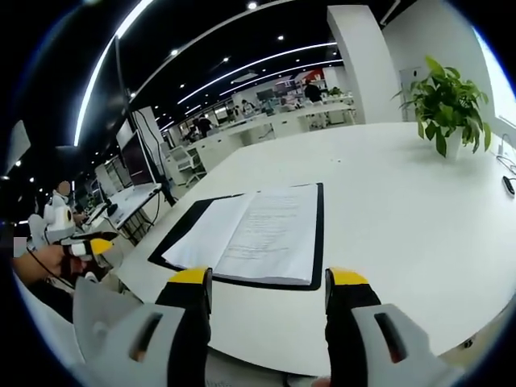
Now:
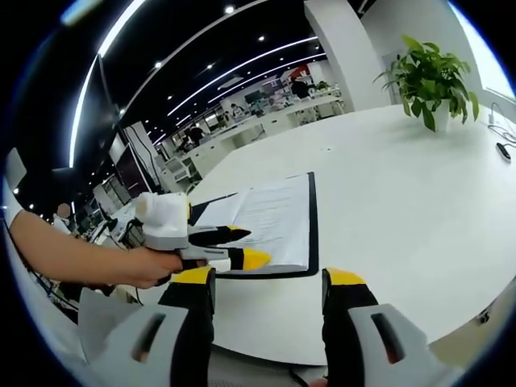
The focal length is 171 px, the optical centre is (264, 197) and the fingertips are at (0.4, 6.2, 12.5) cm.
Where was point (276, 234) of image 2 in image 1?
[282, 244]
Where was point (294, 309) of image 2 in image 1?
[295, 320]
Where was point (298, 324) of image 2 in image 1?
[298, 334]
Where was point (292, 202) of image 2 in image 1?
[299, 212]
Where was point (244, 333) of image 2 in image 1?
[243, 338]
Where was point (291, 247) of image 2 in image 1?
[296, 259]
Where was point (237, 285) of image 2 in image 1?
[237, 290]
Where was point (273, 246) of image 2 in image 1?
[278, 256]
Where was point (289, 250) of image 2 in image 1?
[294, 262]
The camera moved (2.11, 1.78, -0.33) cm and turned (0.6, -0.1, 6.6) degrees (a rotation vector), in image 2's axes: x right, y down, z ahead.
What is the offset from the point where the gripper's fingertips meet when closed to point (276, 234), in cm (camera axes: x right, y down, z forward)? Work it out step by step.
Same point in image 1: (282, 244)
Lens distortion: small
Without the rotation = (282, 244) rotated by (-0.6, 0.1, -6.6) degrees = (288, 244)
Parallax in x = 288 - 276 = 12 px
Pixels from centre = 288 - 264 = 24 px
Depth = (focal length * move right - pixels from centre * move ahead) / parallax = (171 * 2.11 - 24 * (-0.33)) / 12 = (360.81 - (-7.92)) / 12 = 368.73 / 12 = 30.7 cm
Right of the camera = (x - centre x) * depth / focal length = (276 - 264) * 30.7 / 171 = 2.2 cm
Down from the camera = (y - centre y) * depth / focal length = (234 - 197) * 30.7 / 171 = 6.6 cm
Offset = (right, down, depth) - fingertips = (2.2, 6.6, 30.7) - (0.4, 6.2, 12.5) = (1.8, 0.4, 18.2) cm
If I closed now, would that point be between the fingertips? no
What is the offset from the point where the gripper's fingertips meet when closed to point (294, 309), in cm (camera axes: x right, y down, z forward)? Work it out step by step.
Same point in image 1: (295, 320)
Lens distortion: too large to triangulate
Depth ≈ 19.0 cm
Right of the camera ≈ 4.0 cm
Down from the camera ≈ 15.0 cm
Offset = (right, down, depth) - fingertips = (4.0, 15.0, 19.0) - (0.4, 6.2, 12.5) = (3.6, 8.8, 6.5) cm
If I closed now, would that point be between the fingertips? no
